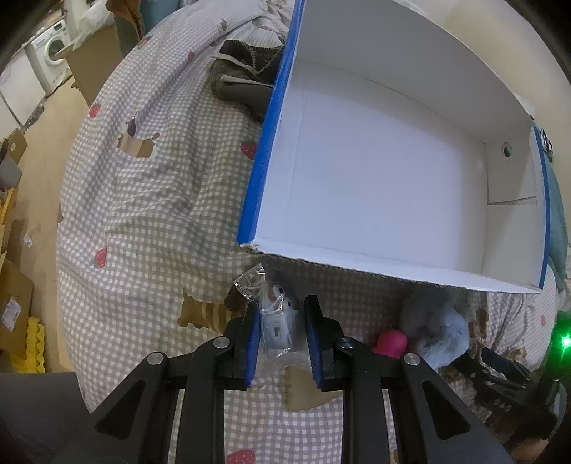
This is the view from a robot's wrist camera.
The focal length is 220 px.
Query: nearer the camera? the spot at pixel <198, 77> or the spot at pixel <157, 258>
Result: the spot at pixel <157, 258>
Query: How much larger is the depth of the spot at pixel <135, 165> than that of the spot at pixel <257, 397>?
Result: approx. 3.0 cm
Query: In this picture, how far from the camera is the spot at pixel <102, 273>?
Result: approx. 15.7 cm
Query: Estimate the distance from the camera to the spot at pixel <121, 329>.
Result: approx. 14.8 cm
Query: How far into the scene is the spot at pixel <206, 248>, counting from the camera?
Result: approx. 18.0 cm
